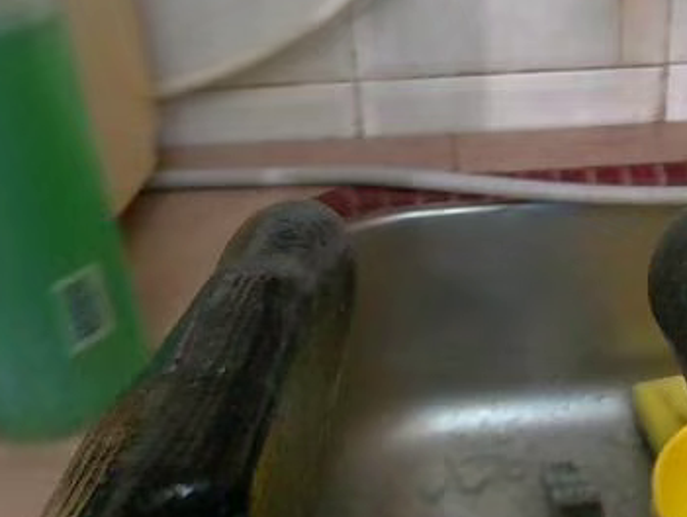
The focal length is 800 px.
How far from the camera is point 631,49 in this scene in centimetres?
45.5

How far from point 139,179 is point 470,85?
202mm

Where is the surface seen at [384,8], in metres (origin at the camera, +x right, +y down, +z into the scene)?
(0.024, -0.149, 0.456)

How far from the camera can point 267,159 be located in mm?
473

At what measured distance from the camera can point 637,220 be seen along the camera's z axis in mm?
409

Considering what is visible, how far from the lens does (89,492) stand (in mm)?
63

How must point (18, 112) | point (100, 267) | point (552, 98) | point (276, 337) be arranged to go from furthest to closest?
1. point (552, 98)
2. point (100, 267)
3. point (18, 112)
4. point (276, 337)

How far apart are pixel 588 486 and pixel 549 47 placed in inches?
10.06

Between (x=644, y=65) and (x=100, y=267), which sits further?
(x=644, y=65)

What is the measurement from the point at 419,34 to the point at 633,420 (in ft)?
0.863

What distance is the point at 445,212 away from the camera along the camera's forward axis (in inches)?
16.56

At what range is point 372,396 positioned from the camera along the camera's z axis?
0.444 m

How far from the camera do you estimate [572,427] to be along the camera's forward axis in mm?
458

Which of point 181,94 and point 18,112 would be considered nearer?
point 18,112

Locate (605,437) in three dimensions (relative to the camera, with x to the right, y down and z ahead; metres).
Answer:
(0.153, 0.104, 0.452)

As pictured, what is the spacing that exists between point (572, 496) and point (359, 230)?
0.602 ft

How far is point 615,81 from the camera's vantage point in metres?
0.464

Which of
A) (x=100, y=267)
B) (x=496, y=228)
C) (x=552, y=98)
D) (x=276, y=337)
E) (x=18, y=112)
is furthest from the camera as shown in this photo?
(x=552, y=98)

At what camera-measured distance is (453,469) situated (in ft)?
1.478

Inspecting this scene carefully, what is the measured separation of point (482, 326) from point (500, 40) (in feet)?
0.564

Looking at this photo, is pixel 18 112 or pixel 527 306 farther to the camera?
pixel 527 306

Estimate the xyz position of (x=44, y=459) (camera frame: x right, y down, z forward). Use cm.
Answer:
(-9.6, 6.4, 27.7)

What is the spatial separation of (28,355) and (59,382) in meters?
0.014
